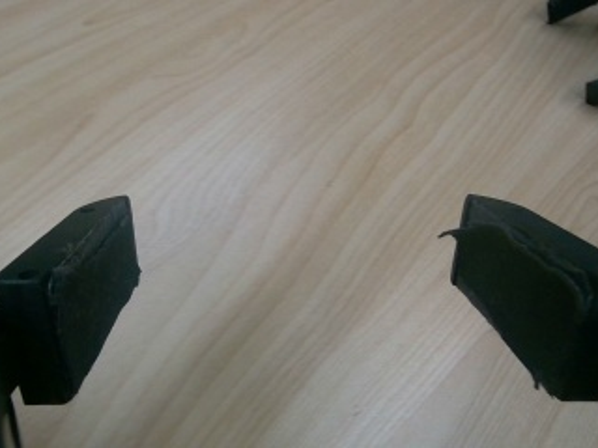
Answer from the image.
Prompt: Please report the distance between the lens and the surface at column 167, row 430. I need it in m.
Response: Its depth is about 0.157 meters.

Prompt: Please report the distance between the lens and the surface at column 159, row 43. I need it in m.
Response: Its depth is about 0.249 meters.

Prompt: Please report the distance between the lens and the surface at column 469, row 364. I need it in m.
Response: Its depth is about 0.196 meters.

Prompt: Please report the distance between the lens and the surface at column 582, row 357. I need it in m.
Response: Its depth is about 0.070 meters.

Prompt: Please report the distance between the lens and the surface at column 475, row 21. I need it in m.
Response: Its depth is about 0.319 meters.

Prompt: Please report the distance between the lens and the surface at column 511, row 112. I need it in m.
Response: Its depth is about 0.279 meters.

